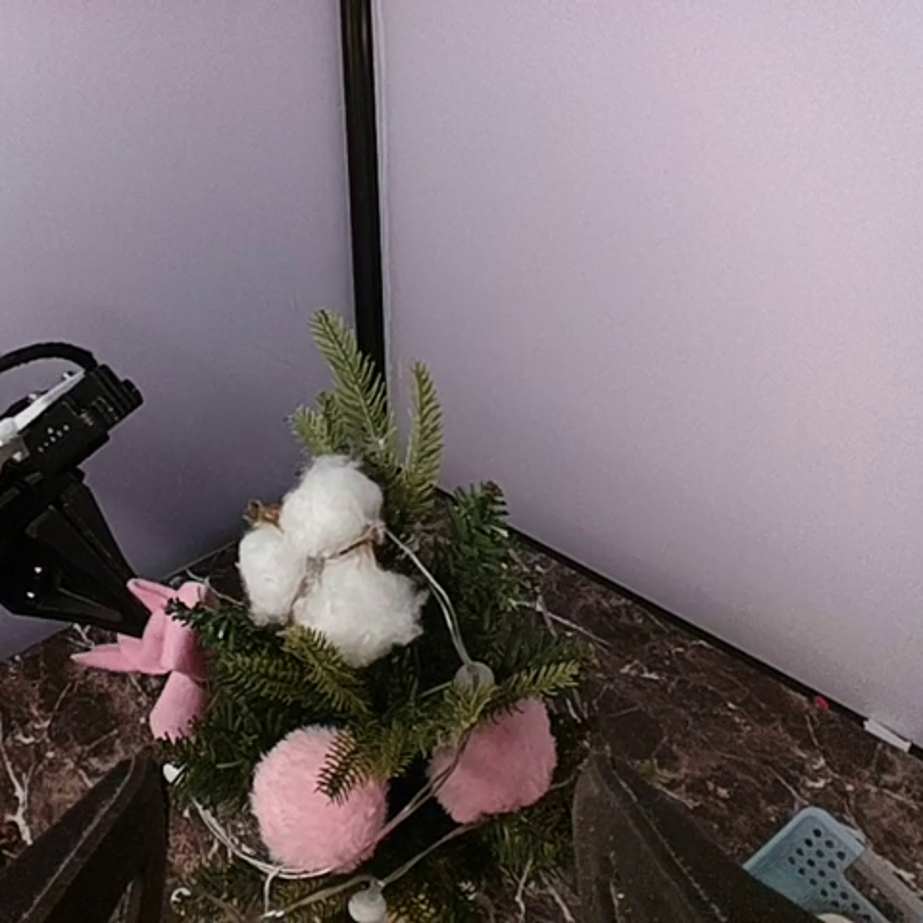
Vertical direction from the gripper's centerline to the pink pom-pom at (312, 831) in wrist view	Down
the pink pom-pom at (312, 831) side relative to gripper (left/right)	Left
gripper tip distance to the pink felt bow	8.9 inches
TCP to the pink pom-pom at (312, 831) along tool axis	2.7 inches
